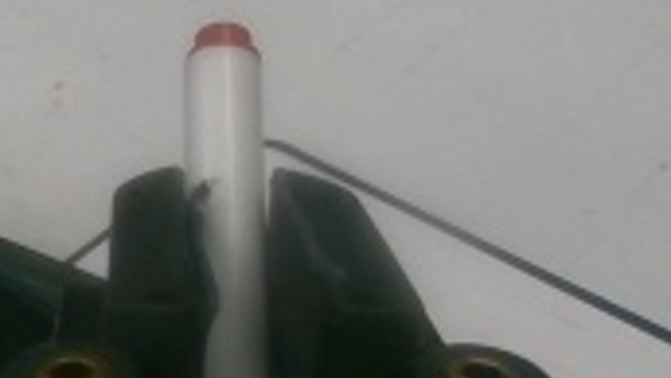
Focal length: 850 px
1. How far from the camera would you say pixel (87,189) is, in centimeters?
~28.3 centimeters
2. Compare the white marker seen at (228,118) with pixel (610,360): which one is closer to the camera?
The white marker seen at (228,118)
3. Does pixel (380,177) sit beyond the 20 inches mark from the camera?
No
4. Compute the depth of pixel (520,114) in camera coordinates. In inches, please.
~11.4 inches
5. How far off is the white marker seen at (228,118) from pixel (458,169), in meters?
~0.181 meters
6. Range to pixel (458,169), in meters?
~0.273 meters
